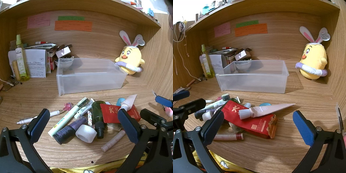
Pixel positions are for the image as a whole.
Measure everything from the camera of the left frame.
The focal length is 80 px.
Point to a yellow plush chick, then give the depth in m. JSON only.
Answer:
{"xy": [130, 58], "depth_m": 0.379}

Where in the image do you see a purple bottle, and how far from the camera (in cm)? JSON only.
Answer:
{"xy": [70, 127], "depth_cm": 15.3}

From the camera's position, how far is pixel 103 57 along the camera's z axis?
49.7 centimetres

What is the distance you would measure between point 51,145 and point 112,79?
0.277 meters

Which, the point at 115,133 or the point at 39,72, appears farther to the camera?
the point at 39,72

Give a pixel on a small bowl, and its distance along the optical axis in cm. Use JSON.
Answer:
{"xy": [65, 62], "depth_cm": 35.4}

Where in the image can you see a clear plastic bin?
(90, 77)

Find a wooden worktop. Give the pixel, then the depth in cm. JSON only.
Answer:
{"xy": [33, 93], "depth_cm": 25.3}

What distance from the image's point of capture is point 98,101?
20.5 cm

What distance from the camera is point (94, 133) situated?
0.140 m

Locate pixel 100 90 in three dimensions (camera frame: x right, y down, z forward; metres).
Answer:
(0.055, 0.016, 0.308)

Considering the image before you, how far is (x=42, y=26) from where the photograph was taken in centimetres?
31.7

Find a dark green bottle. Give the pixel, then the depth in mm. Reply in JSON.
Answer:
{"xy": [98, 112], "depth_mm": 179}

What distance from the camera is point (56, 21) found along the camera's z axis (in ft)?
1.042

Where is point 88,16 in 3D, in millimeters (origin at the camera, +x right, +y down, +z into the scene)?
(13, -390, 330)

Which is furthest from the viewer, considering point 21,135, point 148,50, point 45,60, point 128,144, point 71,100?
point 148,50

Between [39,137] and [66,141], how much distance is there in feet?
0.208

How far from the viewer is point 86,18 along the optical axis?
0.338 m

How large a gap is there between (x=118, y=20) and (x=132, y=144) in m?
0.597

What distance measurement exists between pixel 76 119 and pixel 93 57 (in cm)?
40.1

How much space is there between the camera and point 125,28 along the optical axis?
1.280ft

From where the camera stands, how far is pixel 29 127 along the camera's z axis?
6.0 centimetres

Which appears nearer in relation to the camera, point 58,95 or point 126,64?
point 58,95
